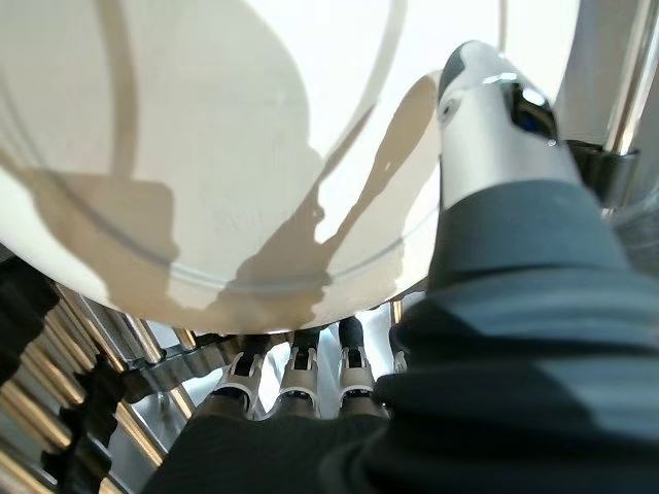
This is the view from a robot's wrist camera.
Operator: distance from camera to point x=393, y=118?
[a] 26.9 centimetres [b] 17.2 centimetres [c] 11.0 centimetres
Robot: [c] 11.0 centimetres
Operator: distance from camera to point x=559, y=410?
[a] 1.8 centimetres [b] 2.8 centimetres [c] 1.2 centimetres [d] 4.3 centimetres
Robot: [d] 4.3 centimetres
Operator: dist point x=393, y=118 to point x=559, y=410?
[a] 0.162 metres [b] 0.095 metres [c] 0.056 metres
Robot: [b] 0.095 metres
